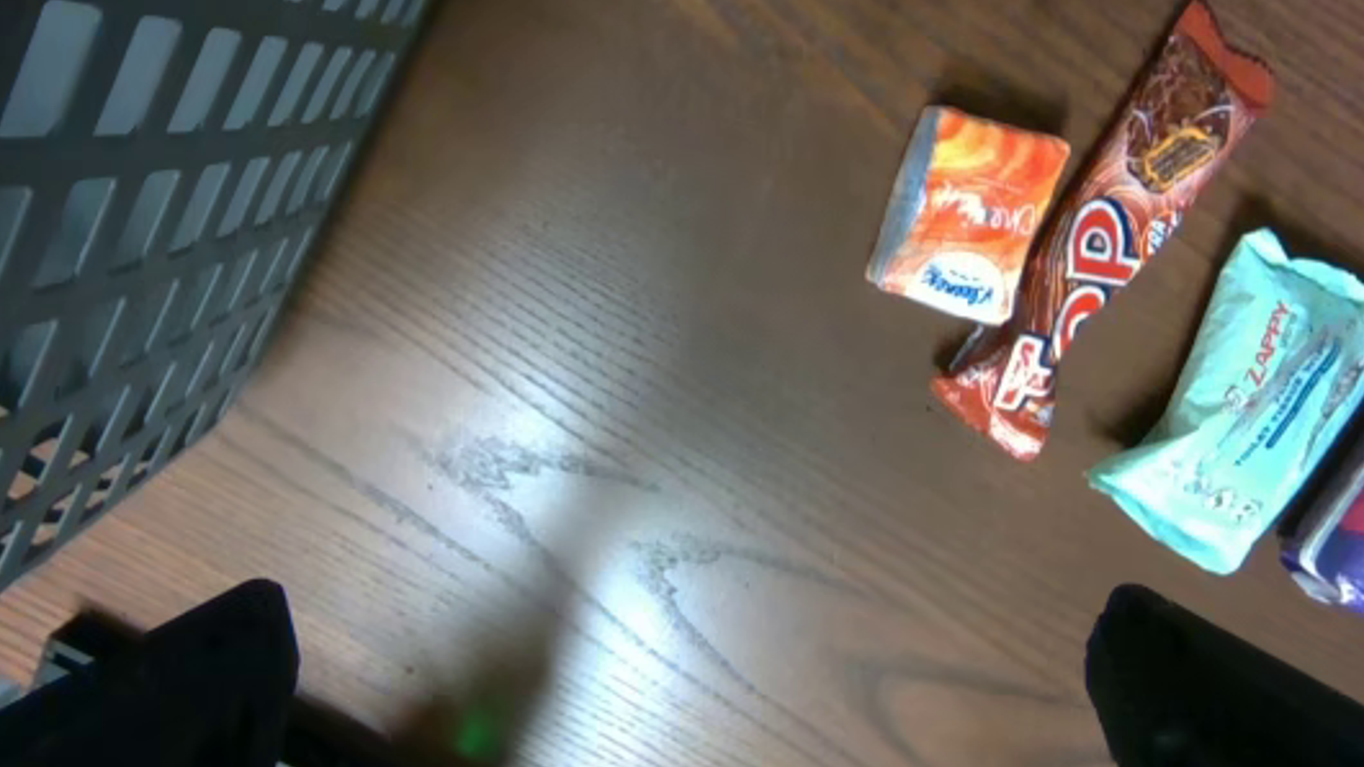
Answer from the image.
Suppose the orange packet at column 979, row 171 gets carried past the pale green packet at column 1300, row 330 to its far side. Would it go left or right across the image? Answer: Right
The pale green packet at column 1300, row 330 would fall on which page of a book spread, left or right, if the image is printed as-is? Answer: Right
